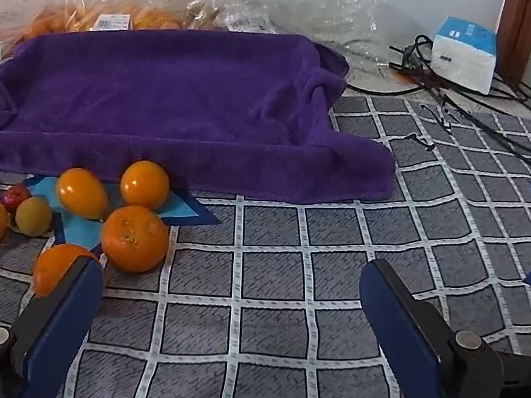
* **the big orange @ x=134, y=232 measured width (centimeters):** 4.0
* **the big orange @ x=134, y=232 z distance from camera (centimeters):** 20.5
